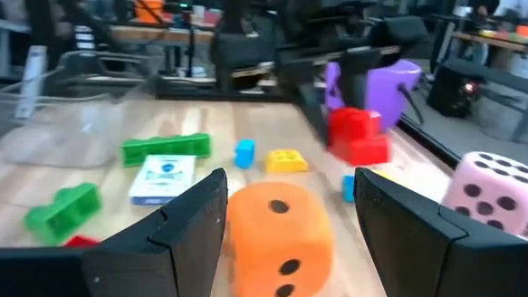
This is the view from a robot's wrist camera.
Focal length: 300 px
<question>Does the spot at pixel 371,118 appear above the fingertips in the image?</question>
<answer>Yes.</answer>
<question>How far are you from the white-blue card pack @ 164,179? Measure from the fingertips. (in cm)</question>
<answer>29.7 centimeters.</answer>
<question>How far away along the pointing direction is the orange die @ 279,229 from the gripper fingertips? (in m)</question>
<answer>0.089 meters.</answer>
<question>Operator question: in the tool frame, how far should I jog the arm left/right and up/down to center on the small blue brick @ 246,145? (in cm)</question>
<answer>Move the gripper 4.4 centimeters to the left and 11.4 centimeters down.</answer>
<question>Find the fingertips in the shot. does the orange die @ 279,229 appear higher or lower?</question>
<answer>In the shot, the orange die @ 279,229 appears lower than the fingertips.</answer>
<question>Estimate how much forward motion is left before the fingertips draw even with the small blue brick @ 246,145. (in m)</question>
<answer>About 0.312 meters, forward only.</answer>
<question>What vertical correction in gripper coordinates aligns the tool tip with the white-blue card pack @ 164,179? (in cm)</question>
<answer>It's 12.6 centimeters down in the gripper's frame.</answer>
